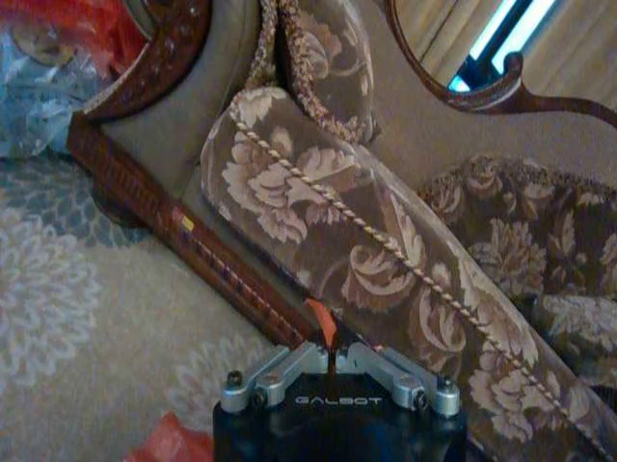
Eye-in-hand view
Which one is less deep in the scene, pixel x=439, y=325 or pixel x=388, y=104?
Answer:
pixel x=439, y=325
